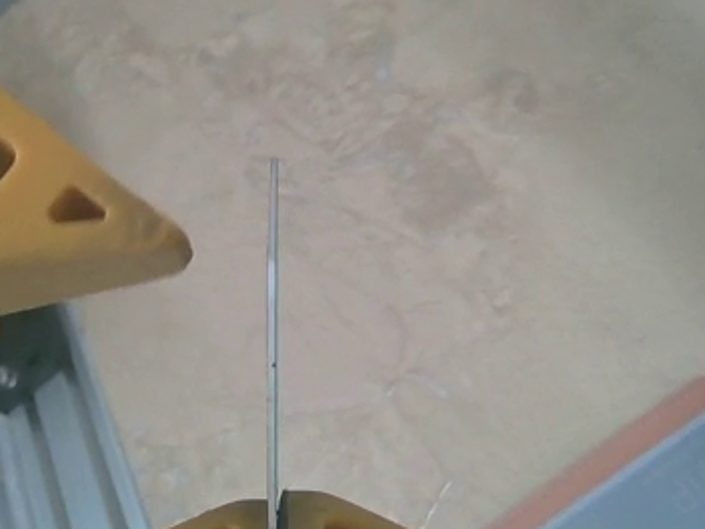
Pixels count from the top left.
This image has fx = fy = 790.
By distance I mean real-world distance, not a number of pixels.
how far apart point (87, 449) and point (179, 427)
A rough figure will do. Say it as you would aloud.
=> fifty-six millimetres
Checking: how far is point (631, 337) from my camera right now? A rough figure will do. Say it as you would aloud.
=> two hundred ninety-nine millimetres
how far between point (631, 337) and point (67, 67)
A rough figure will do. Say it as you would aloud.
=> four hundred twenty-three millimetres
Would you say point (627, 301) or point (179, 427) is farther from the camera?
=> point (179, 427)
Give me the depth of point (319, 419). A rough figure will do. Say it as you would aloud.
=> three hundred thirty-eight millimetres
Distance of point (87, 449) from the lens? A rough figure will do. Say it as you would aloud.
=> three hundred eighty-six millimetres
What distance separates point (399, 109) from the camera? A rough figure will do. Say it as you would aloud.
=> three hundred ninety-two millimetres
